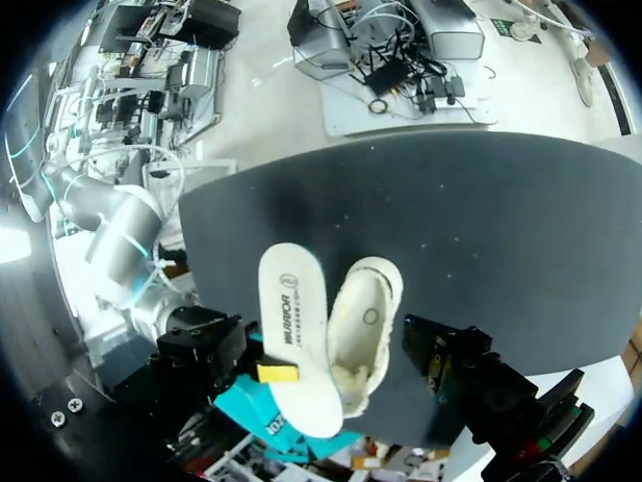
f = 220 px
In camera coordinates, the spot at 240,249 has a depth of 44.1 cm.
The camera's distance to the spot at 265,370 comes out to 18.3 cm.
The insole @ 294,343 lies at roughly 18.6 cm from the camera.
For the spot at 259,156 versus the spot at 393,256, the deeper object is the spot at 259,156.
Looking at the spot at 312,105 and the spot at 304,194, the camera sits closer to the spot at 304,194.
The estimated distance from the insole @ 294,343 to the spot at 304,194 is 21.7 cm.
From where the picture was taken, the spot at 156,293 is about 25.4 cm away.
